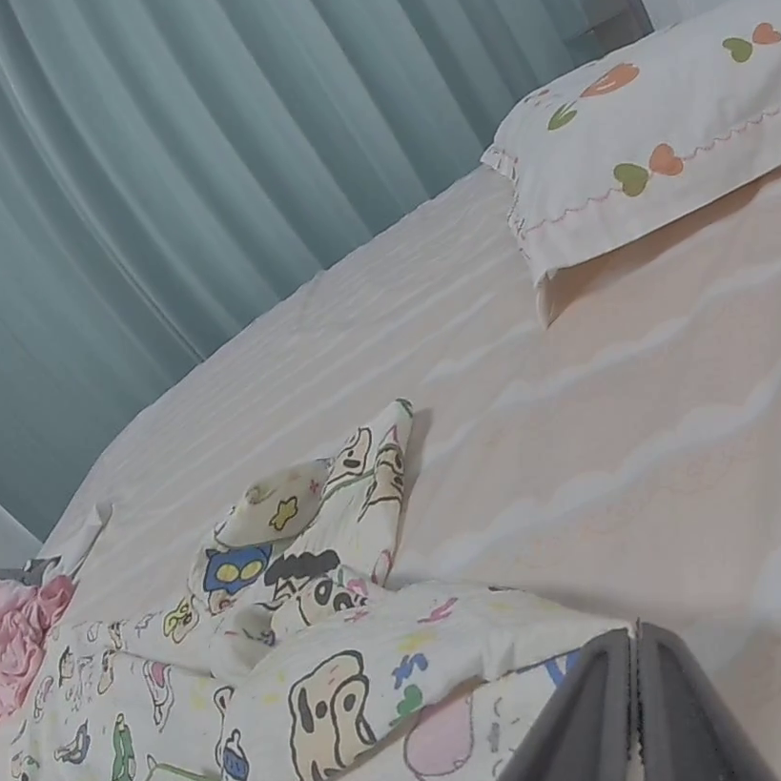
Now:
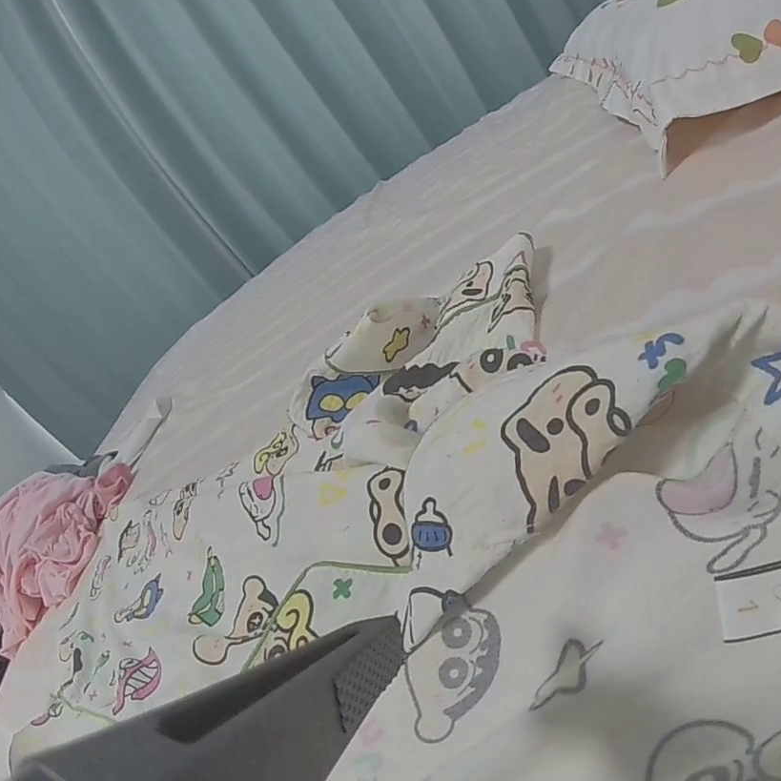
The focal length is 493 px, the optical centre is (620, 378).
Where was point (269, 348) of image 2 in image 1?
[195, 469]
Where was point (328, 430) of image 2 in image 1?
[222, 605]
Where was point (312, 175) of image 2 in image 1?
[253, 260]
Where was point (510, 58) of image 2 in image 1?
[451, 139]
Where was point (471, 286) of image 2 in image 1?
[352, 456]
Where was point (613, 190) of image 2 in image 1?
[498, 339]
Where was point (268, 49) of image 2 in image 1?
[212, 133]
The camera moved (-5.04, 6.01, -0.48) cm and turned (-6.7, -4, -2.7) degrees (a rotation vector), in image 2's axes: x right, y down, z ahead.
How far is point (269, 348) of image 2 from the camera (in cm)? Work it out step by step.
Same point in image 1: (195, 469)
Lens distortion: too large to triangulate
Depth ≈ 48.5 cm
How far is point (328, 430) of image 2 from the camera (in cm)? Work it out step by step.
Same point in image 1: (222, 605)
Lens distortion: too large to triangulate
Depth ≈ 24.0 cm
